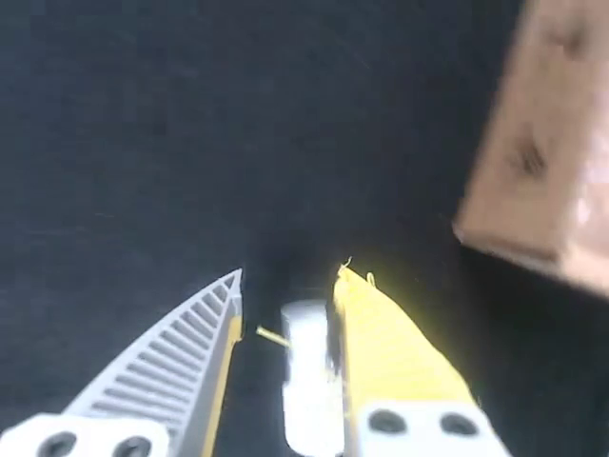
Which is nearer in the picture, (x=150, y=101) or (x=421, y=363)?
(x=421, y=363)

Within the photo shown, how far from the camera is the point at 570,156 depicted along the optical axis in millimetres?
105

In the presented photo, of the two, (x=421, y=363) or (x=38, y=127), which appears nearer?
(x=421, y=363)

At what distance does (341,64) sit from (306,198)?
0.150 feet

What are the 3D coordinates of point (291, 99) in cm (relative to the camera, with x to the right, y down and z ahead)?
(0.0, -4.1, 14.3)

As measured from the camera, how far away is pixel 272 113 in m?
0.142

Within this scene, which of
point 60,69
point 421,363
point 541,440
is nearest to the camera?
point 421,363

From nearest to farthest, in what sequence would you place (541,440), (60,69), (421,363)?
1. (421,363)
2. (60,69)
3. (541,440)

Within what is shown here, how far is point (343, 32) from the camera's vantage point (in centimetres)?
14.3

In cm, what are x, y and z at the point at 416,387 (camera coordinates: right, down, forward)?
(2.4, 3.2, 8.5)

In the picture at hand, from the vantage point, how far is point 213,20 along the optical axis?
13.8 cm

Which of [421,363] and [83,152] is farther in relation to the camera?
[83,152]

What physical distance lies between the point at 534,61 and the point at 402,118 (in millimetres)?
42

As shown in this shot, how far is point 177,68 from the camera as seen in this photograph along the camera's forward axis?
13.8 centimetres

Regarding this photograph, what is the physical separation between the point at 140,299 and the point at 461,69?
133 millimetres

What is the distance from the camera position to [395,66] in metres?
0.146

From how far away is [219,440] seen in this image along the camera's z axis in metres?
0.150

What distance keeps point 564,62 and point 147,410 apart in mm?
132

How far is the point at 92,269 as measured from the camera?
140mm

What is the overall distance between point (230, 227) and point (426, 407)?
8.5 centimetres

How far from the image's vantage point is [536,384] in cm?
16.2

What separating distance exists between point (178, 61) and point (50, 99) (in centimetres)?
4.1

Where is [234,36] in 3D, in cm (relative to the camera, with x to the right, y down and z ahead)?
(-1.9, -6.0, 13.9)
